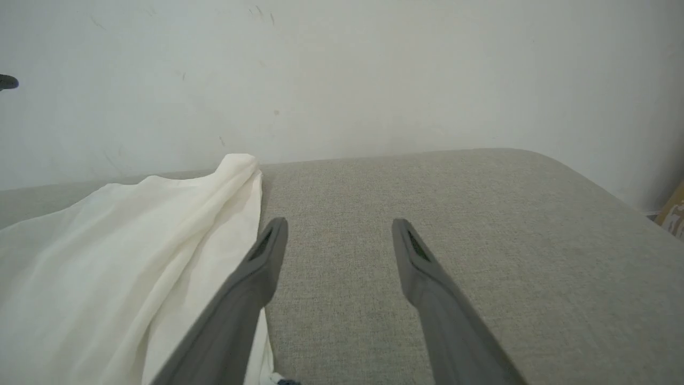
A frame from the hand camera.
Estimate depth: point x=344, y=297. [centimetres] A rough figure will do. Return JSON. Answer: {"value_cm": 18}
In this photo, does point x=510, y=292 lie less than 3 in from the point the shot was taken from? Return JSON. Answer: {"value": false}
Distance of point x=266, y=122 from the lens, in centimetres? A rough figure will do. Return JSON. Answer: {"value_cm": 52}
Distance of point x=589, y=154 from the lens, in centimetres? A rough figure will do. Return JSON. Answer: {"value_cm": 56}
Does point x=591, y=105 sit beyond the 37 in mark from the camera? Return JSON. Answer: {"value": false}
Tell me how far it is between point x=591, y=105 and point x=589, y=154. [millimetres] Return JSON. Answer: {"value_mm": 118}
